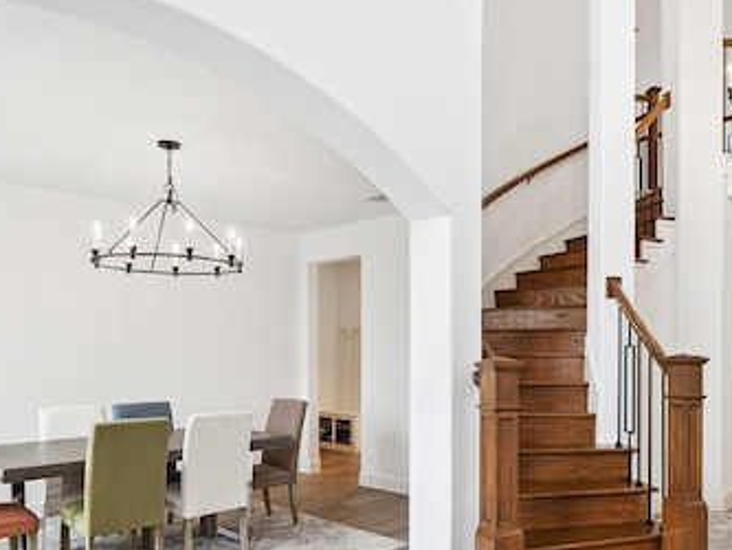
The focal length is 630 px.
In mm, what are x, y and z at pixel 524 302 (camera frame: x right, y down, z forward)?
(1236, 224, 4805)

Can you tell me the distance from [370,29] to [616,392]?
255 cm

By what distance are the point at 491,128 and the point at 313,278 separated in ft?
8.99

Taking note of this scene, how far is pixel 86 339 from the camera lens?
555 cm

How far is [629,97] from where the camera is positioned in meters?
3.90

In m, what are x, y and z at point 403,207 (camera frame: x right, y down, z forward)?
(0.17, -0.29, 2.84)

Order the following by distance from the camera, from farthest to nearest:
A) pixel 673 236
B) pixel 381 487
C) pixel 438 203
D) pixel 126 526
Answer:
pixel 381 487
pixel 673 236
pixel 126 526
pixel 438 203

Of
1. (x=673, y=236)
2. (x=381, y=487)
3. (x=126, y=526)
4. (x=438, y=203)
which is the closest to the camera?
(x=438, y=203)

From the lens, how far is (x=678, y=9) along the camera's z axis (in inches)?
203

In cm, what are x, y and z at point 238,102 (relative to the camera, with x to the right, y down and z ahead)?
(-68, -92, 348)

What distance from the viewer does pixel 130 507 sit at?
11.4 feet

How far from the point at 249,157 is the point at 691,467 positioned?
131 inches

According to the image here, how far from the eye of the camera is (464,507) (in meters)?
2.78

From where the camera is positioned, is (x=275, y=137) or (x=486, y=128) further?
(x=486, y=128)

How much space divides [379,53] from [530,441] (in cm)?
235

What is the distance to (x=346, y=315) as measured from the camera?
8.89 m

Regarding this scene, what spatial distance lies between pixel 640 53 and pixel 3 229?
7581 mm

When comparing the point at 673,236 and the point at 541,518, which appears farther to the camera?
the point at 673,236

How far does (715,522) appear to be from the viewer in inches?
172

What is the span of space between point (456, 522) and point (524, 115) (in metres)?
4.07

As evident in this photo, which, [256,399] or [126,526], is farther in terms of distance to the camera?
[256,399]

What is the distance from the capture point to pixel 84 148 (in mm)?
4335

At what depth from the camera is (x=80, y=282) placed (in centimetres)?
555
